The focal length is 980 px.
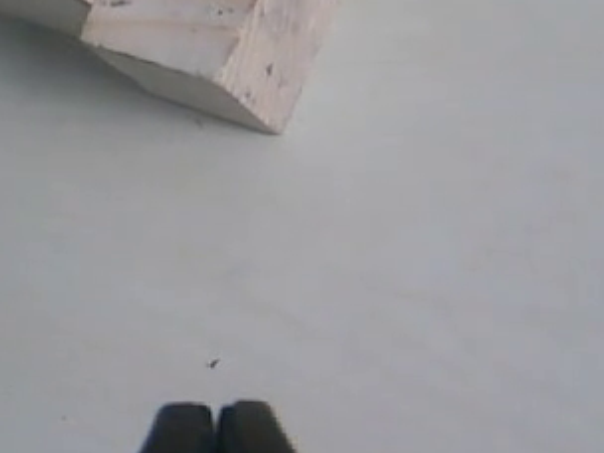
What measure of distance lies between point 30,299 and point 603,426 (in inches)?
7.14

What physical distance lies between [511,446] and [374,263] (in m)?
0.06

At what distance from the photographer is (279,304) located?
0.974 ft

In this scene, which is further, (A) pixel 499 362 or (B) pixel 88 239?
(B) pixel 88 239

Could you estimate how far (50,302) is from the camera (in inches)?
12.70

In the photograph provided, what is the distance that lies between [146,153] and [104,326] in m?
0.06

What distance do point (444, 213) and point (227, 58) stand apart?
3.05 inches

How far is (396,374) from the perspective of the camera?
0.923ft

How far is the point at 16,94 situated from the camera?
1.137ft

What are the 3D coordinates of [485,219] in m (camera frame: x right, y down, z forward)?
(0.051, -0.002, 0.283)

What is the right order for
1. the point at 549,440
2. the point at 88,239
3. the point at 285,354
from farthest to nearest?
the point at 88,239 > the point at 285,354 > the point at 549,440

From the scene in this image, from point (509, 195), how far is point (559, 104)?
2.9 centimetres

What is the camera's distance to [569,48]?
287mm

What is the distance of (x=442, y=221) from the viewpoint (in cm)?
28.7

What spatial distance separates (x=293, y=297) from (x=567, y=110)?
94mm

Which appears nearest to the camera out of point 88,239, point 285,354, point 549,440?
point 549,440

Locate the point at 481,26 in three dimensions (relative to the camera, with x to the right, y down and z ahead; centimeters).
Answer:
(5.3, -5.9, 29.7)

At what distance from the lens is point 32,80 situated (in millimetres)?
346

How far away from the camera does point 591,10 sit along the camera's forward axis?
28.7cm

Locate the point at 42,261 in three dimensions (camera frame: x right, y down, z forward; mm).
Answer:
(-88, 12, 327)

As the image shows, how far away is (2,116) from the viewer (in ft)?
1.14

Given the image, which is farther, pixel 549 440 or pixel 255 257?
pixel 255 257

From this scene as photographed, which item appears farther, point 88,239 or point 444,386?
point 88,239
